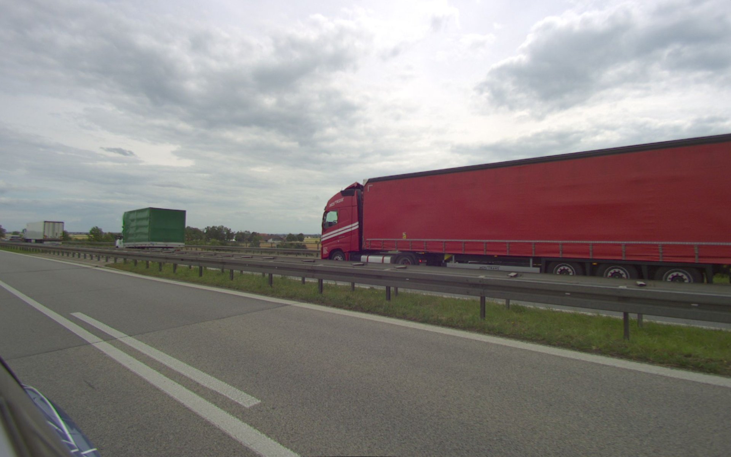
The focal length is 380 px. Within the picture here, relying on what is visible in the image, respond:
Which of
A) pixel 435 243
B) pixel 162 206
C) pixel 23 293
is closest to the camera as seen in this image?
pixel 23 293

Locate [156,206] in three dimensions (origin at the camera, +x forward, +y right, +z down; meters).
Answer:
(23.38, -12.53, -1.21)

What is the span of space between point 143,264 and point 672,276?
18.3 meters

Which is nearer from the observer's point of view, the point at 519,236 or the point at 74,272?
the point at 519,236

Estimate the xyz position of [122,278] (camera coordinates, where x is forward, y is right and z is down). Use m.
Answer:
(12.59, -7.88, 1.65)

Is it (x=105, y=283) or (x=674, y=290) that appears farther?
(x=105, y=283)

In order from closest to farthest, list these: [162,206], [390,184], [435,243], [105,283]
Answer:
[105,283] → [435,243] → [390,184] → [162,206]

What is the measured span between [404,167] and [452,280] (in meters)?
9.22

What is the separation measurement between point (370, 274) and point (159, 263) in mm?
11135

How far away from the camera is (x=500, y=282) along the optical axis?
5.83 m

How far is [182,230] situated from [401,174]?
14.5 m

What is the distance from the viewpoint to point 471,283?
6113 mm

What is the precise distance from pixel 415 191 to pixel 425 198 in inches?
21.1

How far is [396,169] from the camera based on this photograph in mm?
15208

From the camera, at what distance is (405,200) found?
16.9 m

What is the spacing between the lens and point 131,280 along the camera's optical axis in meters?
11.8

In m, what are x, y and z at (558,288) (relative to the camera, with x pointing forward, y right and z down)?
(5.32, 2.78, 0.84)

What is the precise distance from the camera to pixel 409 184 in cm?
1501

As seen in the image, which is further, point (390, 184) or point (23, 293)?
point (390, 184)

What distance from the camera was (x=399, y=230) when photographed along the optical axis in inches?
600

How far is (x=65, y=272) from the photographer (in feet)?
49.1

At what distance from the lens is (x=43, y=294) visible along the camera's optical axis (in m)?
9.25

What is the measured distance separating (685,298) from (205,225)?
77.4 ft
